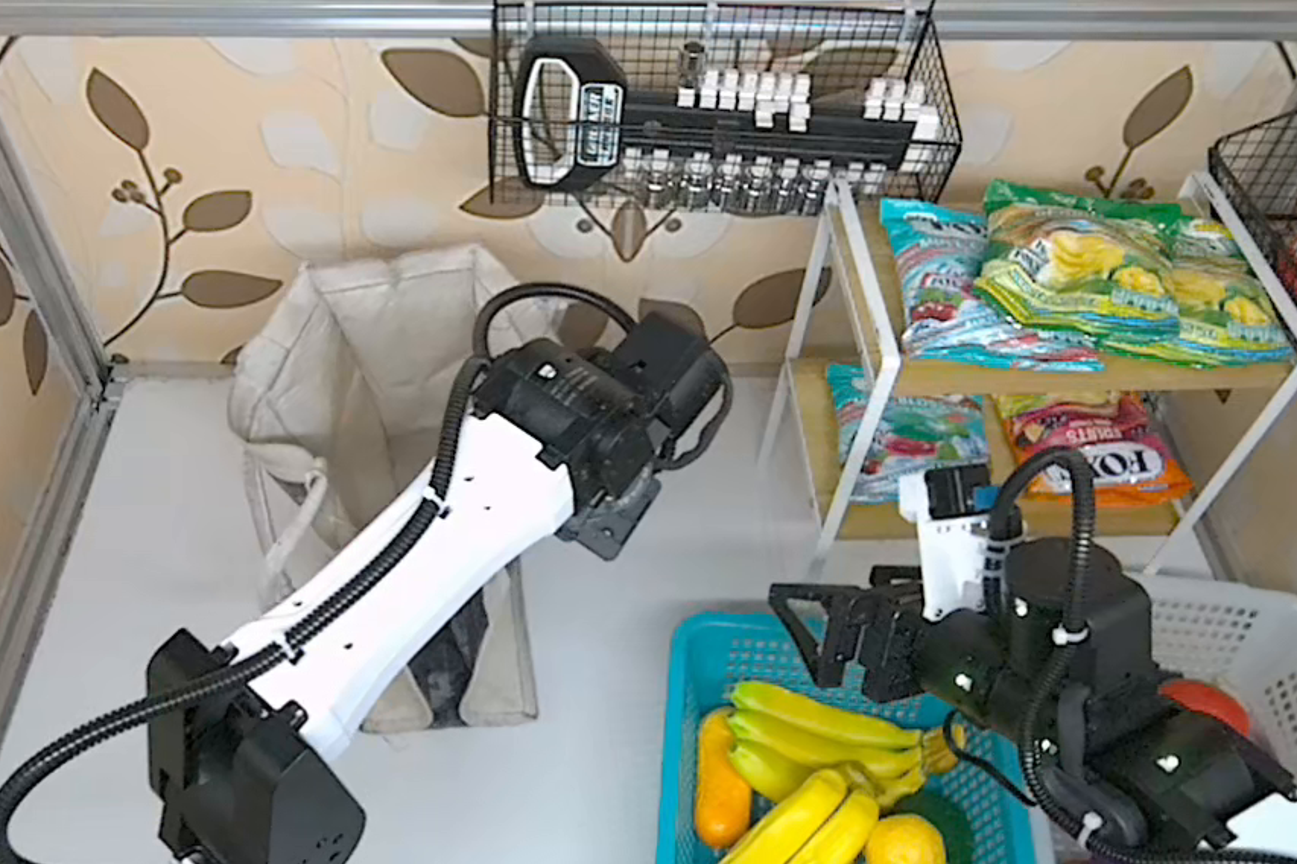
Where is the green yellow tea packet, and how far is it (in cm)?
(1057, 260), 75.7 cm
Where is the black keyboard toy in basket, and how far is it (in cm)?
(730, 131), 84.5 cm
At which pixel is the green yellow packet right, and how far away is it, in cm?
(1226, 312), 76.2 cm
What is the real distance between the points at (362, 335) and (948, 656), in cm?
56.1
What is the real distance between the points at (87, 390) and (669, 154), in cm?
74.7
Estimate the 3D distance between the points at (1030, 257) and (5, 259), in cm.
93.8
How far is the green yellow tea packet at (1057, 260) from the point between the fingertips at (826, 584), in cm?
26.8
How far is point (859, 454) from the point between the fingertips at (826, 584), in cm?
10.5
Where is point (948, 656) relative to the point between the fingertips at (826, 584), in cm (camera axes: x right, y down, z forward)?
4.4, 3.2, -11.2
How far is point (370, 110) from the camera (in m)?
1.021
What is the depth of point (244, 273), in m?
1.162
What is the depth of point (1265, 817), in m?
0.524
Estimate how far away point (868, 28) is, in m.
0.925
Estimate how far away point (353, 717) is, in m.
0.517
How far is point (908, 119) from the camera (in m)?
0.844
